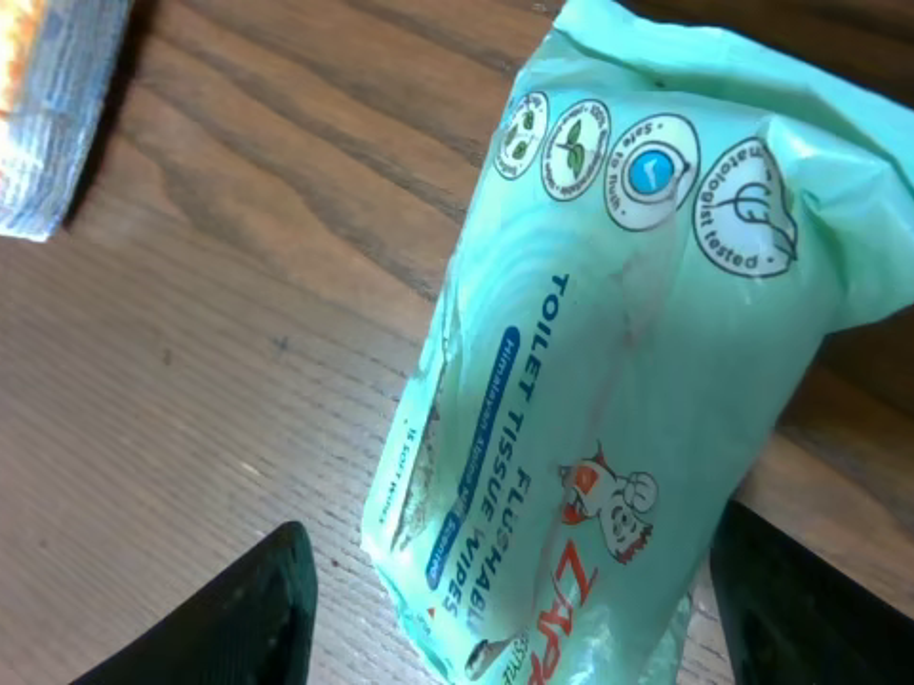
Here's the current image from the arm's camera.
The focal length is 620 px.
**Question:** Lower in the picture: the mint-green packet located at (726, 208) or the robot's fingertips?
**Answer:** In the picture, the robot's fingertips appear lower than the mint-green packet located at (726, 208).

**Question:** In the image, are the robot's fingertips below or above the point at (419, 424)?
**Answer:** In the image, the robot's fingertips are below the point at (419, 424).

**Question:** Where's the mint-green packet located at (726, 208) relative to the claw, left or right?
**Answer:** That's right.

